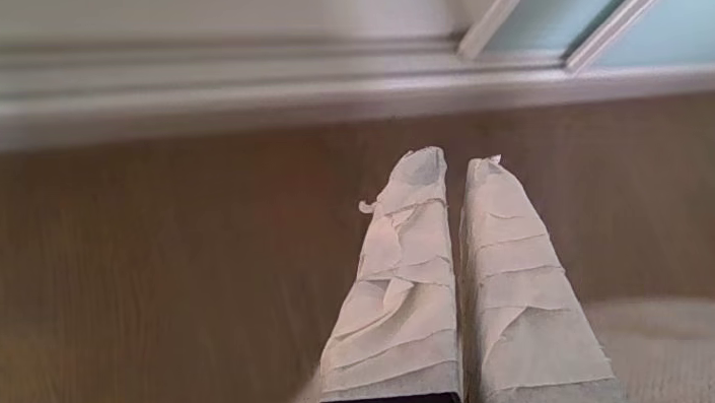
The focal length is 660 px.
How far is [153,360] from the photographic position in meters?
0.740

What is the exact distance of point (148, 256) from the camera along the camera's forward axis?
0.783 m

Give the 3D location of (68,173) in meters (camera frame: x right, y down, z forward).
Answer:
(-0.341, -0.034, 0.793)

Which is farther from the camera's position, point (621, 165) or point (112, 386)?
point (621, 165)

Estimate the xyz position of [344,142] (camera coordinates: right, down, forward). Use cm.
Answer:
(-1.8, -8.2, 92.2)

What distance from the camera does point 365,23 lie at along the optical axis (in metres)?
1.004

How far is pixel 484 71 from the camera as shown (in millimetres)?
1000

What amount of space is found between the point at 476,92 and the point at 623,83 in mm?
295

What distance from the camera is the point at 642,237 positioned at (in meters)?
1.012

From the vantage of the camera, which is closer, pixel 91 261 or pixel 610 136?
pixel 91 261

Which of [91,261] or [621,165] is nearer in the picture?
[91,261]

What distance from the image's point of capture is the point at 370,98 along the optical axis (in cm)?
94.7

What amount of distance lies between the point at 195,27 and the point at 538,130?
0.534 m

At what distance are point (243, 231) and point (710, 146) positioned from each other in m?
0.835

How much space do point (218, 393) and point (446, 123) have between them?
19.73 inches

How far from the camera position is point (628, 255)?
3.249 ft

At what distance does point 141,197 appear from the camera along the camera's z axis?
0.809m

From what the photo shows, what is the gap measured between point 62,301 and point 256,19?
1.503 ft

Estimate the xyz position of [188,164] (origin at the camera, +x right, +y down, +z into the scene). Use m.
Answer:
(-0.213, -0.046, 0.845)

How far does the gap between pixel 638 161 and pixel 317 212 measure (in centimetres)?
55.6

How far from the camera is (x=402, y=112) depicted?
0.970 m
